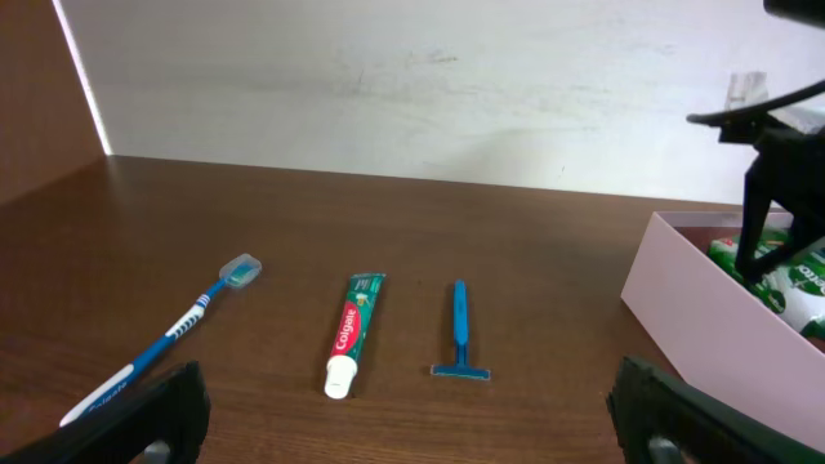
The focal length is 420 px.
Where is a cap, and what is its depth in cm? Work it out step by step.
Location: (342, 367)
Edges: (337, 399), (343, 355)
Span in pixels = sqrt((343 - 337)^2 + (399 - 355)^2) = 44 px
True span: about 2.8 cm
Distance from the camera = focal length * true span / span in pixels = 420 * 2.8 / 44 = 26.7 cm
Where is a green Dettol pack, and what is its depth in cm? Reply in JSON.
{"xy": [789, 290], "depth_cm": 30.0}
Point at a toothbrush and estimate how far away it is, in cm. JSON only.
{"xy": [241, 270], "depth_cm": 39.1}
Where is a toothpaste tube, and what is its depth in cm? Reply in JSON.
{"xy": [365, 282], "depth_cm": 38.0}
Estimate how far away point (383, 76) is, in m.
0.560
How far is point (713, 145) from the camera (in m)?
0.562
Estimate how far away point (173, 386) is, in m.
0.082
